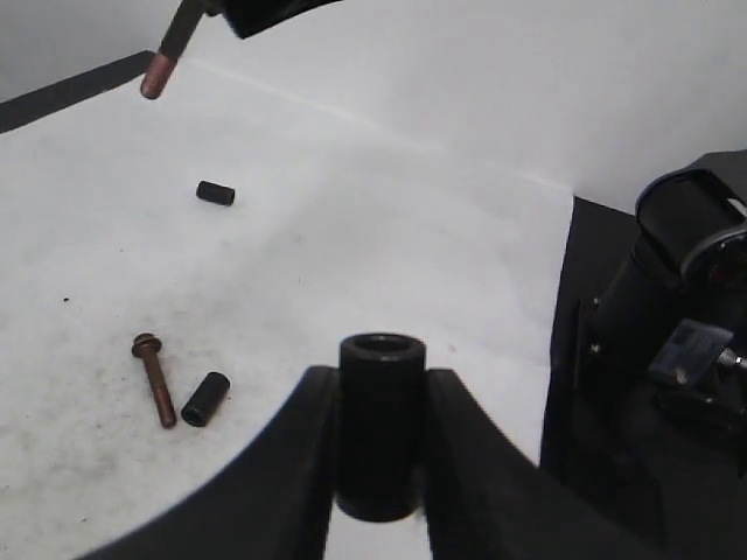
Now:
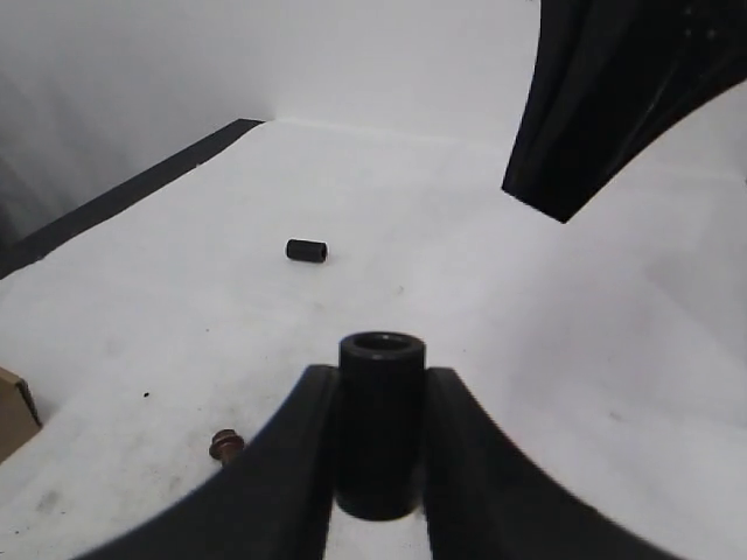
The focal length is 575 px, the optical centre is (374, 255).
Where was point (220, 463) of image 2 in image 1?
[140, 361]
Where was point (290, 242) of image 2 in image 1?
[201, 183]
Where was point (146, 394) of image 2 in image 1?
[66, 299]
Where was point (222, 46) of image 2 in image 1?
out of view
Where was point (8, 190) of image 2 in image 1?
out of view
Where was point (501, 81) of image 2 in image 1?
[402, 72]
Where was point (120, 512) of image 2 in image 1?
[49, 391]
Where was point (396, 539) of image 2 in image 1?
hidden
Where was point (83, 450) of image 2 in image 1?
[7, 340]
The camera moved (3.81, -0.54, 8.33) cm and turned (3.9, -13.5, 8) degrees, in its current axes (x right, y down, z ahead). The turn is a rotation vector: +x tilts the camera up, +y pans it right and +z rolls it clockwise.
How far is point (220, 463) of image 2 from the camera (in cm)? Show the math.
Same point in image 1: (140, 361)
Lens distortion: small
With the camera's turn undone = (140, 361) rotated by (-3.9, 13.5, -8) degrees = (302, 415)
Shift in x = 302 − 220 = 82 px
Pixels from centre = 302 − 374 = -72 px
Depth = (focal length × move right − pixels from centre × move ahead) ÷ shift = (575 × 3.81 − (-72) × 8.33) ÷ 82 = (2190.75 − (-599.76)) ÷ 82 = 2790.51 ÷ 82 = 34.0 cm
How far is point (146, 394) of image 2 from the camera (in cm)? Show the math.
Same point in image 1: (66, 299)
Lens distortion: small
With the camera's turn undone = (66, 299) rotated by (-3.9, 13.5, -8) degrees = (232, 363)
Shift in x = 232 − 146 = 86 px
Pixels from centre = 232 − 374 = -142 px
Depth = (focal length × move right − pixels from centre × move ahead) ÷ shift = (575 × 3.81 − (-142) × 8.33) ÷ 86 = (2190.75 − (-1182.86)) ÷ 86 = 3373.61 ÷ 86 = 39.2 cm
